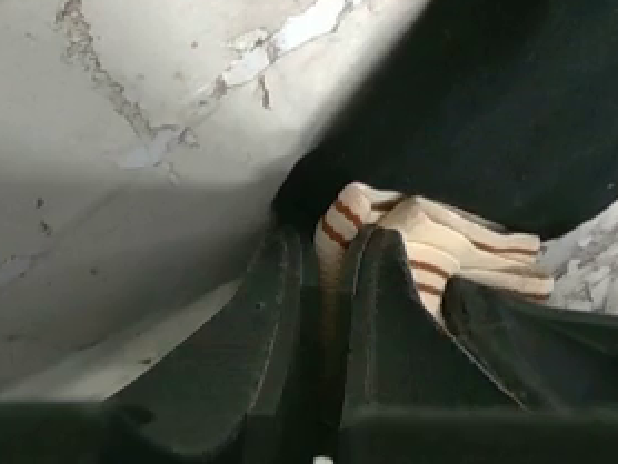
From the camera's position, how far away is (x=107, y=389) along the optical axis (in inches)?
5.88

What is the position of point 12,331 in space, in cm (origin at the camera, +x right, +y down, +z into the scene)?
(-4.1, 1.3, 12.5)

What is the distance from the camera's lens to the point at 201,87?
118mm

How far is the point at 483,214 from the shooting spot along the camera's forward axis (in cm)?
17.2

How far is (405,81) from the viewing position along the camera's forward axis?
0.14m

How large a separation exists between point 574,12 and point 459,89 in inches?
0.91

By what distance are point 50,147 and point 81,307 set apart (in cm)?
3.1

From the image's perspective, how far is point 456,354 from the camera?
90mm

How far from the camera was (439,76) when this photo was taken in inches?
5.63

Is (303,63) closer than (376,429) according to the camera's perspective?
No

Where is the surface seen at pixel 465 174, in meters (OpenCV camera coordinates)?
(0.029, -0.011, 0.157)

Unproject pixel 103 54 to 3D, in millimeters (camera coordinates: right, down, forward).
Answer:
(-24, -21, 104)

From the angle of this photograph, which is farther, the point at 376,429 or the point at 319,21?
the point at 319,21

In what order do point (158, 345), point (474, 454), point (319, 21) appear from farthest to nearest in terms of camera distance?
point (158, 345) > point (319, 21) > point (474, 454)

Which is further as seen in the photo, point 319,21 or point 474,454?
point 319,21

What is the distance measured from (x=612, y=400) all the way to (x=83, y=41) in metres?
0.14

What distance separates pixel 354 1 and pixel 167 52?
0.105 feet

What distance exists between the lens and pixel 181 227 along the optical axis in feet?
0.44

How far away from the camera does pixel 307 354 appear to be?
0.340 feet

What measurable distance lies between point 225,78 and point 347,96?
0.091 feet

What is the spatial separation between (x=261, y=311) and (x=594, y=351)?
11.4cm

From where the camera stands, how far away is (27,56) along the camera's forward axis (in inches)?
3.83

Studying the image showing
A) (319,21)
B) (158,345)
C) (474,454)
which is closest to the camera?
(474,454)
